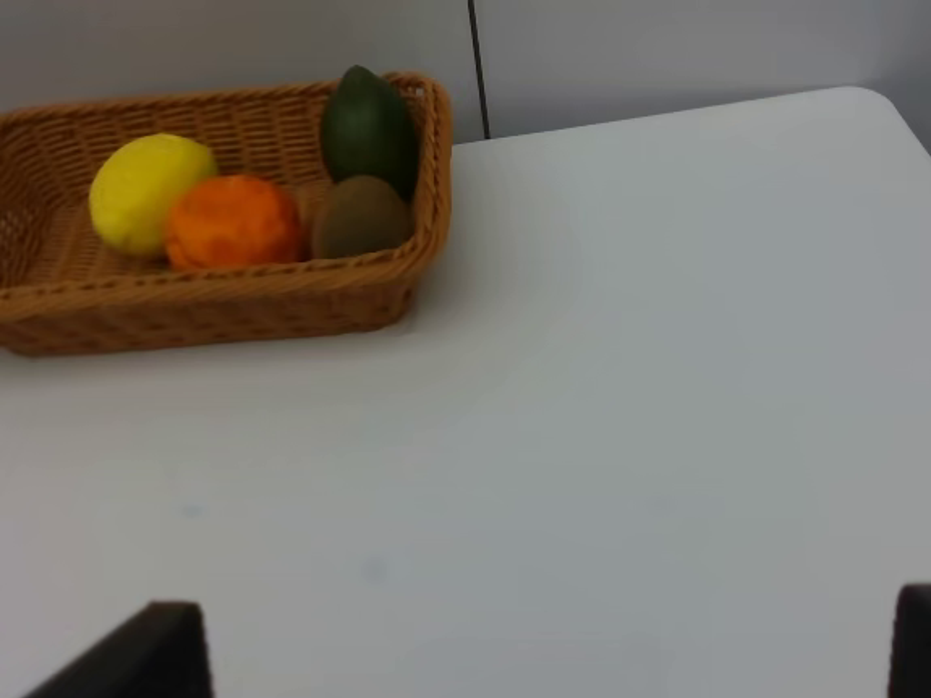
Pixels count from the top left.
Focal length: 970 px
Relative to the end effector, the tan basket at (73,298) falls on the left.
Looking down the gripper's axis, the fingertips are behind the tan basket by 378 millimeters.
